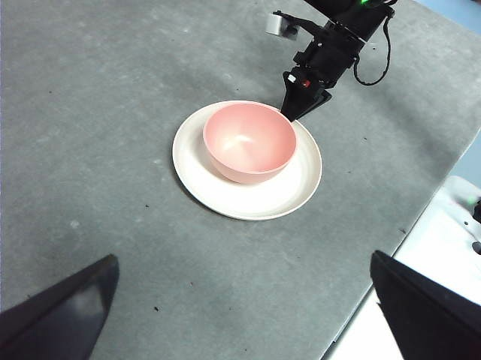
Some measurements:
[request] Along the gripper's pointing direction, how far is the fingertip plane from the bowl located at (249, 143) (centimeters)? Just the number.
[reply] 37.0
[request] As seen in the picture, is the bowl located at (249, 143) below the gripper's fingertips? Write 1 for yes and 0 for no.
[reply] 0
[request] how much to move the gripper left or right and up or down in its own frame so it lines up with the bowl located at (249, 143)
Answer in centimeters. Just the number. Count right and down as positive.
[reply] (0.3, 5.0)
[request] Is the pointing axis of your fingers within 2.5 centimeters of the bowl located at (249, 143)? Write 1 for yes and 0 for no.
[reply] 0
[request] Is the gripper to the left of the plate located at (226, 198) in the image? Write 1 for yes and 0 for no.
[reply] 0
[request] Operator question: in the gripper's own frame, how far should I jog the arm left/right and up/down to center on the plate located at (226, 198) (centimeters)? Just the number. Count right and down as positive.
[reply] (-2.6, 10.1)
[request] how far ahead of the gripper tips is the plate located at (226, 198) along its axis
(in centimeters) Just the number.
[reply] 28.9
